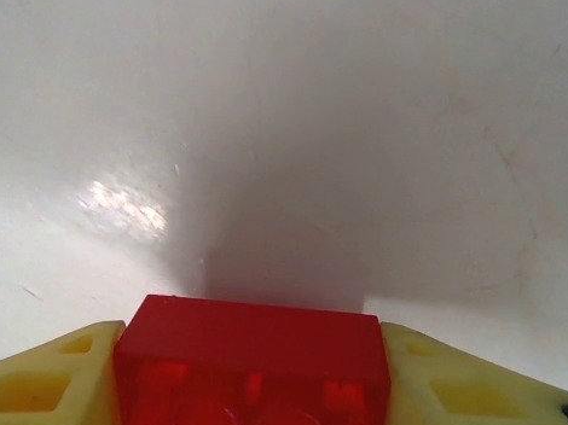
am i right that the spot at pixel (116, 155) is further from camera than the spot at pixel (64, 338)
yes
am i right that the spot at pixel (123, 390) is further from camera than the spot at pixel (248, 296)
no
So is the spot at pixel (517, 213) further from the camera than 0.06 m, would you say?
yes
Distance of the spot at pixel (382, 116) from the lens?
0.096 m
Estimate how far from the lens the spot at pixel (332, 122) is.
0.098 m
